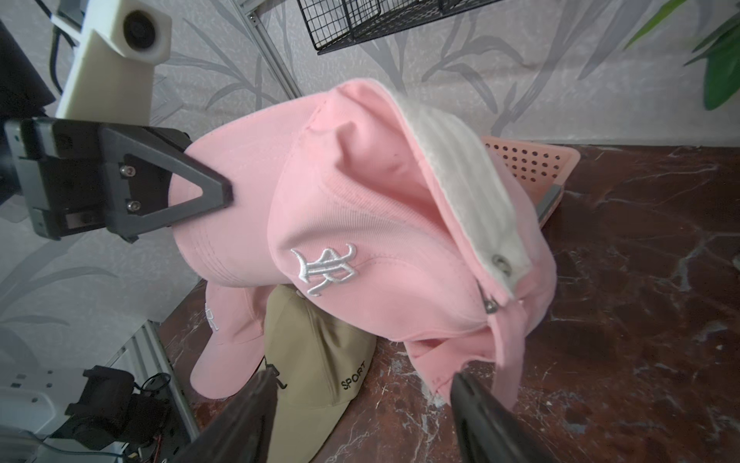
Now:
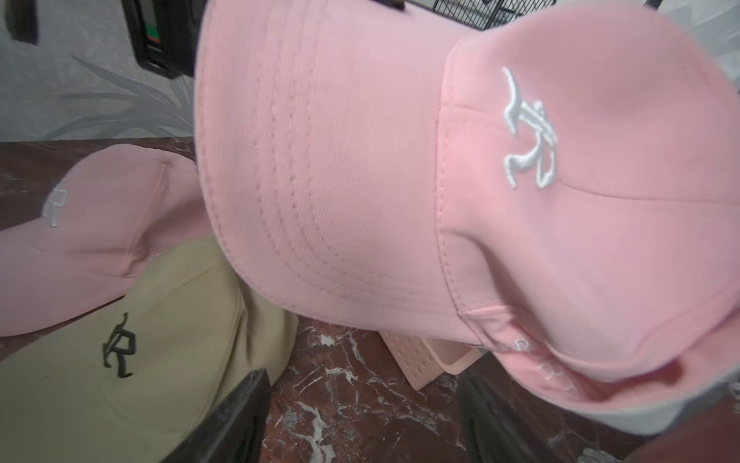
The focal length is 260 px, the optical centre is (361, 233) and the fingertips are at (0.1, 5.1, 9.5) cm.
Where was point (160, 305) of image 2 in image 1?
[273, 341]
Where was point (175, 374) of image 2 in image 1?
[303, 374]
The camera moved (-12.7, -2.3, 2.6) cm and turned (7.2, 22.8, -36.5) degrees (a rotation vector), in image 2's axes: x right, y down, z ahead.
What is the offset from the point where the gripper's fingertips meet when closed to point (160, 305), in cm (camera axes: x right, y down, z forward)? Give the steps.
Same point in image 1: (273, 341)
Lens distortion: small, but non-square pixels can throw off triangulation
Depth ≈ 22.3 cm
Right of the camera ≈ -17.3 cm
Down from the camera ≈ 5.8 cm
From the fingertips = (right, down, depth) − fingertips = (-17.3, 5.8, 22.3) − (0.1, 5.1, 9.5) = (-17.4, 0.7, 12.8) cm
Would closing now pinch that exact spot? no
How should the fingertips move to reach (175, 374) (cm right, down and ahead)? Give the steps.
Same point in image 1: (303, 374)
Lens distortion: small, but non-square pixels can throw off triangulation
Depth ≈ 22.2 cm
Right of the camera ≈ -15.9 cm
Down from the camera ≈ 11.2 cm
From the fingertips = (right, down, depth) − fingertips = (-15.9, 11.2, 22.2) − (0.1, 5.1, 9.5) = (-16.0, 6.1, 12.7) cm
Would closing now pinch that exact spot? no
